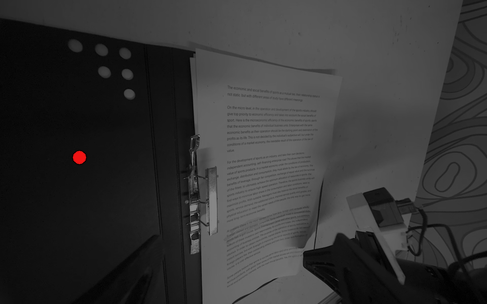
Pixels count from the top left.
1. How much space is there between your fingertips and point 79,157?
14.4 centimeters
